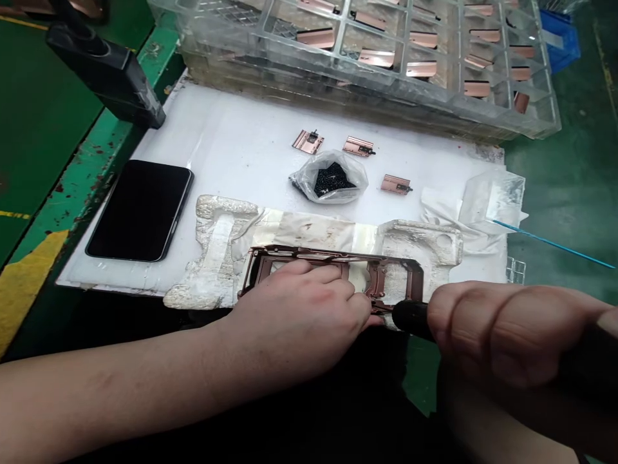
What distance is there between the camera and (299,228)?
269 mm

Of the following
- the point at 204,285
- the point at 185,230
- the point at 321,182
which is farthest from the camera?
the point at 321,182

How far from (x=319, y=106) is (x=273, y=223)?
29.0 centimetres

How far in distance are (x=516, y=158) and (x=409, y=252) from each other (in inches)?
82.92

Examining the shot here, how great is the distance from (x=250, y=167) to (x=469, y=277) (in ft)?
1.30

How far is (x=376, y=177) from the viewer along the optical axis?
12.64 inches

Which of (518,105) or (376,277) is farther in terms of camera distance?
(518,105)

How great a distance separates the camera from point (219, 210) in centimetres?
24.1

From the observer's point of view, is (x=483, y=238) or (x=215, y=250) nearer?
(x=215, y=250)

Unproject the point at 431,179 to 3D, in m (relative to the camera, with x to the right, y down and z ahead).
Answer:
(0.209, -0.118, 0.335)

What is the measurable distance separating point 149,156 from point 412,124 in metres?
0.42

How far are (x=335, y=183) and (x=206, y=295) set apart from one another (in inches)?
9.90

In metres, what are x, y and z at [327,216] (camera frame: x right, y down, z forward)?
(0.027, -0.028, 0.288)

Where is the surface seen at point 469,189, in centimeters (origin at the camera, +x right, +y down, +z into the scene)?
(27.7, -9.6, 33.4)

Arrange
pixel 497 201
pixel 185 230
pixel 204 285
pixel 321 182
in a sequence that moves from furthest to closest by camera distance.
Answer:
pixel 497 201, pixel 321 182, pixel 185 230, pixel 204 285

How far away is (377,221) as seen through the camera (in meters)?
0.30

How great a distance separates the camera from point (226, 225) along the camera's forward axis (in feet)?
0.85

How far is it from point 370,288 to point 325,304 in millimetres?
113

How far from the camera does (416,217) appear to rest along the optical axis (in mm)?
314

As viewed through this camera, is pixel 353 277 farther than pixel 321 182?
No

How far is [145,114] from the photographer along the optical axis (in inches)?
10.50

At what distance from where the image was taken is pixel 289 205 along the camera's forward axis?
0.29m

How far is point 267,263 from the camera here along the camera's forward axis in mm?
252
